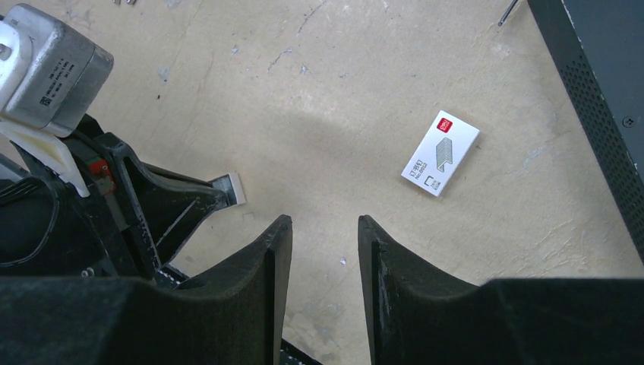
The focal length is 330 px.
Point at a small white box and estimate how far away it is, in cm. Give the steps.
Position in the image: (450, 137)
Opposite edges: (419, 186), (460, 120)
Size in pixels = sqrt((460 - 419)^2 + (186 - 120)^2) = 78 px
Actual size ≈ 5.4 cm
Depth = focal length * actual size / size in pixels = 330 * 5.4 / 78 = 22.8 cm
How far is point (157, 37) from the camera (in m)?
0.33
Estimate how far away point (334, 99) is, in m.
0.27
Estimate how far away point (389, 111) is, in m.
0.26
